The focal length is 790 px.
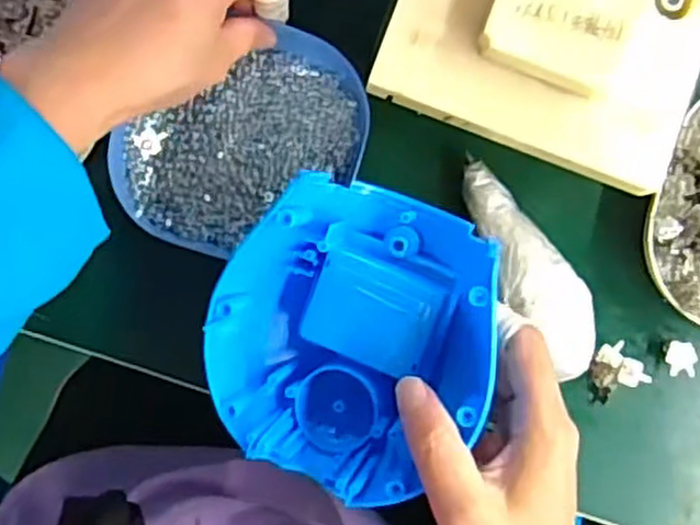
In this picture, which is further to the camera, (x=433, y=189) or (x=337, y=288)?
(x=433, y=189)

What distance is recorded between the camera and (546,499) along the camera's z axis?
346mm

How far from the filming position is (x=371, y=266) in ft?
1.279

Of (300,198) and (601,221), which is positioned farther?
(601,221)

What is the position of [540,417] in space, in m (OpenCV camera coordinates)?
(0.084, 0.068, 0.350)

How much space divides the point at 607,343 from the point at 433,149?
150mm

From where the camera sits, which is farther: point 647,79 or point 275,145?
point 275,145

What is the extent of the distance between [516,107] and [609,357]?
6.50 inches

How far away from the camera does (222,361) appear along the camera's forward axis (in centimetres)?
38.1

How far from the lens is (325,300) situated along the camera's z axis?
391mm

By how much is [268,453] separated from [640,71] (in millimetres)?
254

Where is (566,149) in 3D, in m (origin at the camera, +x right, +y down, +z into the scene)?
(0.107, -0.056, 0.385)

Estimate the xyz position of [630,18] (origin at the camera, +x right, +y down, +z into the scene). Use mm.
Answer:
(127, -111, 351)

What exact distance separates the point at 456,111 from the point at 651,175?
3.91 inches

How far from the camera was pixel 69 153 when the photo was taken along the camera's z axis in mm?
331

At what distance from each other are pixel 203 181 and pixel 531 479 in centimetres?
22.8

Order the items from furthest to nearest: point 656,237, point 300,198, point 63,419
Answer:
point 63,419 > point 656,237 > point 300,198

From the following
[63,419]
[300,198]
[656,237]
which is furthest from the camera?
[63,419]

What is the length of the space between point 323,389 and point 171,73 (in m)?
0.177

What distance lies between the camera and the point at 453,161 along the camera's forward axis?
44.7cm

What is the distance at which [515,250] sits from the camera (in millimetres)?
420

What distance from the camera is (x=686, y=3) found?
377 mm

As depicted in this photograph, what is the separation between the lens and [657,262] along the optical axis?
0.430 m
